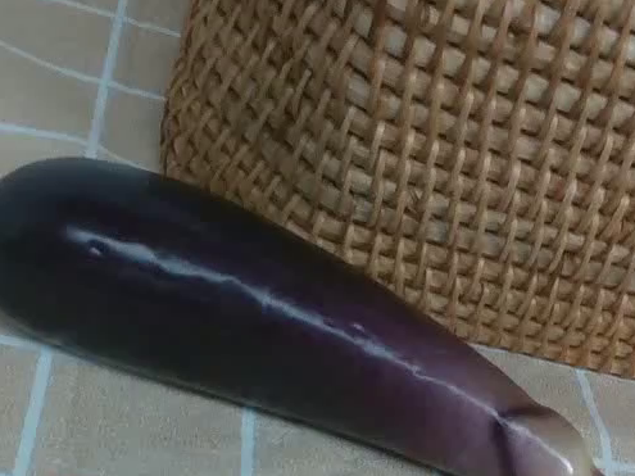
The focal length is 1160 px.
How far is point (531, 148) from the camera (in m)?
0.27
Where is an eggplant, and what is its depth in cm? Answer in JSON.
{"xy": [272, 331], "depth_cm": 25.0}
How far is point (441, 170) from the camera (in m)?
0.28
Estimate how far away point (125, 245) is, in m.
0.25
